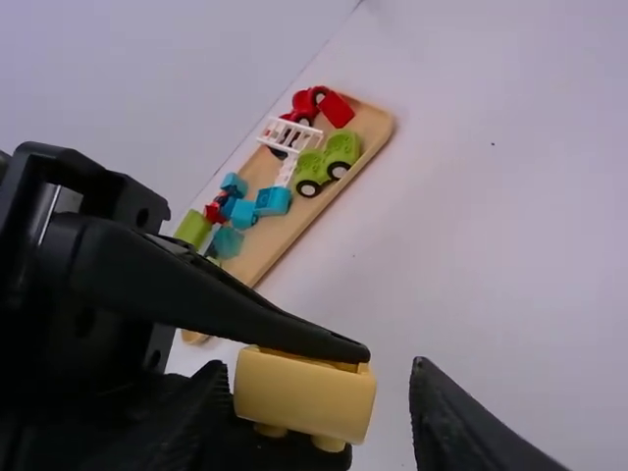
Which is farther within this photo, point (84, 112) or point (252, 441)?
point (84, 112)

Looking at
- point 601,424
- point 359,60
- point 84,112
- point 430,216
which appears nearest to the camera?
point 601,424

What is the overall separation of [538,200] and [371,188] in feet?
0.56

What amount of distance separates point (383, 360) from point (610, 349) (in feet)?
0.47

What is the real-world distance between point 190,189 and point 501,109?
0.61m

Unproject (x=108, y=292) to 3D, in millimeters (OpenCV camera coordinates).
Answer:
(-50, 13, 92)

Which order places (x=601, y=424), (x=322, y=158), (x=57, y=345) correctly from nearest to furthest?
(x=57, y=345) < (x=601, y=424) < (x=322, y=158)

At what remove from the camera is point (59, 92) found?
25.07 inches

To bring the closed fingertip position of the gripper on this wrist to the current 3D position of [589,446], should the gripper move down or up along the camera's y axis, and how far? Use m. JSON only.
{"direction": "down", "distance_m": 0.067}

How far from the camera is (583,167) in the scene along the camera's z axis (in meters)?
0.26

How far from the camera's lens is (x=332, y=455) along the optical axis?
10.3 cm

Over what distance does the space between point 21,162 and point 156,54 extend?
26.11 inches

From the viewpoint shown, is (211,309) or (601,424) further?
(601,424)

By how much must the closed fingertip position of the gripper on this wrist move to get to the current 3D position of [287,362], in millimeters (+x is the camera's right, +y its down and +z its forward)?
(-8, -4, 1)

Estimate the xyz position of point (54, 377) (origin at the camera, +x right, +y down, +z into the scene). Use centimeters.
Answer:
(-6.5, 3.4, 9.4)

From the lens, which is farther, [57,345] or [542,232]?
[542,232]

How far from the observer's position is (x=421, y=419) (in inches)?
3.44

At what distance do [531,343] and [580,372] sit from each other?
0.093 feet

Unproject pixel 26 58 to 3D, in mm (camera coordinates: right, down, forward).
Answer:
(-458, -288, 603)

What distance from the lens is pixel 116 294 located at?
9.2 cm

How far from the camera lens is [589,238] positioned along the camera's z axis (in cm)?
23.7

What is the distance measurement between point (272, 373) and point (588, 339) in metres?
0.20

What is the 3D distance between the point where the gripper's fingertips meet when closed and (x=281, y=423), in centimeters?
1.4

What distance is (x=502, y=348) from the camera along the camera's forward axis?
23.7cm

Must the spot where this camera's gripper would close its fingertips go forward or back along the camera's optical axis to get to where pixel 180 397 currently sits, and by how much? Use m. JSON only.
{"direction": "back", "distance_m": 0.022}

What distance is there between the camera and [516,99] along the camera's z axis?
13.28 inches

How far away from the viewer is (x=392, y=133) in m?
0.44
